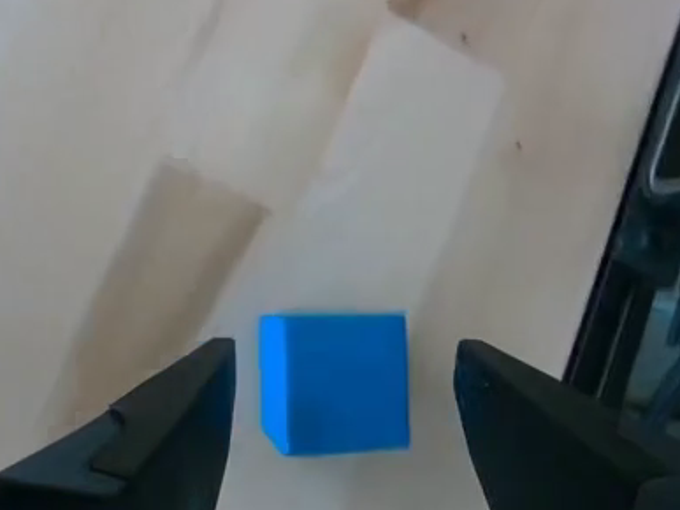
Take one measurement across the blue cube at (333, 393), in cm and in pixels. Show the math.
Actual span: about 2.9 cm
Endpoints: (332, 314), (335, 454)
Span in the image = sqrt((335 - 332)^2 + (454 - 314)^2) = 140 px
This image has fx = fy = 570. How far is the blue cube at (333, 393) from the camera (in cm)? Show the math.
Distance from the camera = focal length * actual span / span in the image = 570 * 2.9 / 140 = 11.8 cm
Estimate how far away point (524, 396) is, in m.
0.081
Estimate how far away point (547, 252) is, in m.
0.171
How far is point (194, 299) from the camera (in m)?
0.148
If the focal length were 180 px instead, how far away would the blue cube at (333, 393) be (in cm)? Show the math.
Distance from the camera = focal length * actual span / span in the image = 180 * 2.9 / 140 = 3.7 cm
